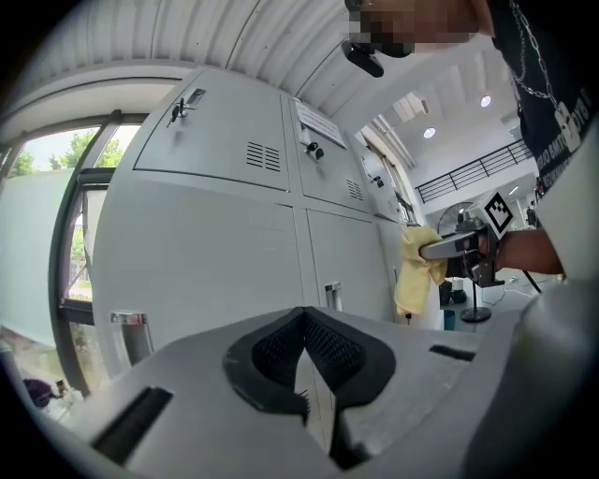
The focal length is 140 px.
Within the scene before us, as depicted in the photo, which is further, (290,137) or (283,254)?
(290,137)

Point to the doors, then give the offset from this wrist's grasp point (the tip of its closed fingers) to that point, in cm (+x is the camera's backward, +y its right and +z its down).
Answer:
(206, 252), offset (-4.4, -12.2, -3.6)

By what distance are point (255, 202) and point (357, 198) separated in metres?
0.322

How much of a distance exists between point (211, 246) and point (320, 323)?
152 millimetres

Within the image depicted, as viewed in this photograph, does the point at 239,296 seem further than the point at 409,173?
No

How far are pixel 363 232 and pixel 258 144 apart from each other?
0.335 m

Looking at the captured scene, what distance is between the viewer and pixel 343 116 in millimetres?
1270

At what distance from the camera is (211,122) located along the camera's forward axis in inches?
7.97

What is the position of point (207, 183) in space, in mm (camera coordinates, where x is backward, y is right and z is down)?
(-178, -136, -80)

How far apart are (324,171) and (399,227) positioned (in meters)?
0.471

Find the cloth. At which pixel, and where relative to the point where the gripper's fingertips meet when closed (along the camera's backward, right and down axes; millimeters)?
(414,272), offset (-101, 197, 9)

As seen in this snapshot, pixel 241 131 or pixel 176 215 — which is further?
pixel 241 131

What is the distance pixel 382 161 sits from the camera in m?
3.820

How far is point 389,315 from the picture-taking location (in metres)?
0.353

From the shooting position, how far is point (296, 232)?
0.803 feet

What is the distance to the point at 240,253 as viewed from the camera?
18.1 centimetres

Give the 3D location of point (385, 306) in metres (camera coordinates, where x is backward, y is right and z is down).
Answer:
(-0.349, 0.244, 0.197)

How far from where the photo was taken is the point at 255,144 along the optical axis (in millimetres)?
248

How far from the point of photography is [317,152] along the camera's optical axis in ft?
0.999
